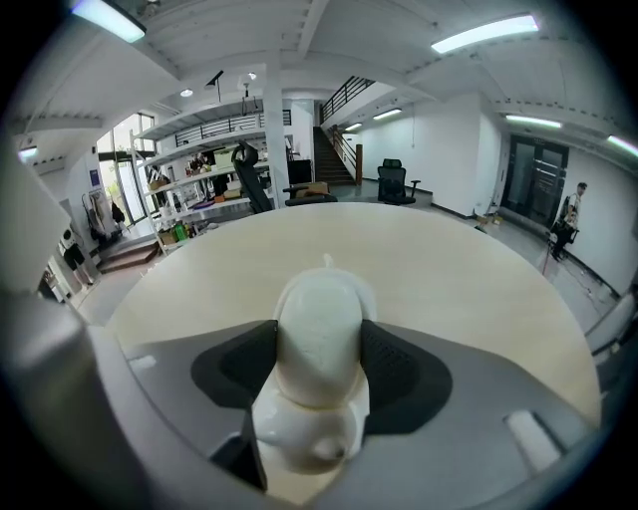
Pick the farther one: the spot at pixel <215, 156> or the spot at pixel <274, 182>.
spot at pixel <274, 182>
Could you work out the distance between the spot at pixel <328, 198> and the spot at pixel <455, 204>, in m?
3.18
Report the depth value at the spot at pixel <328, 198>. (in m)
2.20
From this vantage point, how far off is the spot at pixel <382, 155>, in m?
4.56
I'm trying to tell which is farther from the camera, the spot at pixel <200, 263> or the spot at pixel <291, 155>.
spot at pixel <291, 155>
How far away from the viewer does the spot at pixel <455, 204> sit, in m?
2.81
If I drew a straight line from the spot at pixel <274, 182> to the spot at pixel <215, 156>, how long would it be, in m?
0.86
